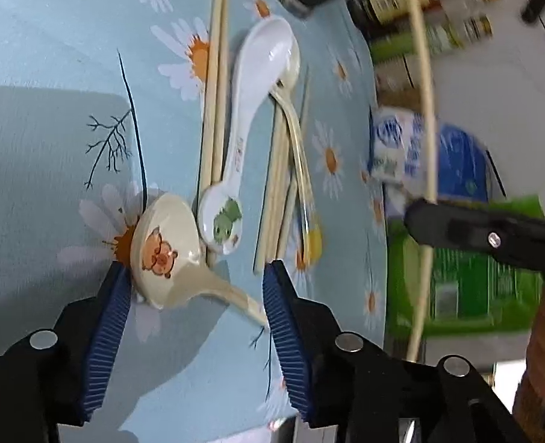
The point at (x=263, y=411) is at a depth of 19.4cm.
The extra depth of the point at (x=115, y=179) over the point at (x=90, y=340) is 5.1cm.
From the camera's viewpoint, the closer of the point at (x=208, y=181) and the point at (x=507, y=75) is the point at (x=208, y=181).
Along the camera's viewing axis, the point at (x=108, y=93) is 12.5cm out.
